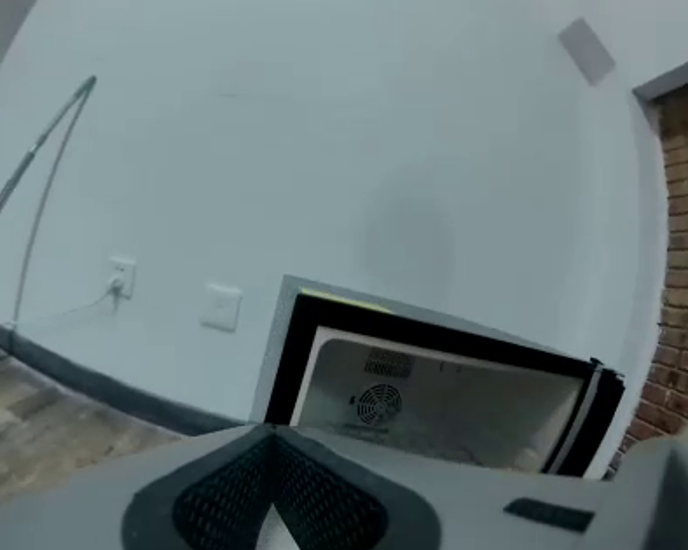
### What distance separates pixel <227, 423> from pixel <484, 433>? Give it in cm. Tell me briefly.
The 3D distance between pixel <227, 423> and pixel <484, 433> comes to 55.1 centimeters.

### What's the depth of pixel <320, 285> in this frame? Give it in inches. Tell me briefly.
The distance from the camera to pixel <320, 285> is 23.0 inches.

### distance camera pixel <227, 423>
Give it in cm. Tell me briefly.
Pixel <227, 423> has a depth from the camera of 54.3 centimeters.

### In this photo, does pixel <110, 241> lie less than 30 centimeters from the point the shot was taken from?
no

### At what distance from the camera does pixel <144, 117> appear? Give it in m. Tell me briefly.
Pixel <144, 117> sits 0.503 meters from the camera.

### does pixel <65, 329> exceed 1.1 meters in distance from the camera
no

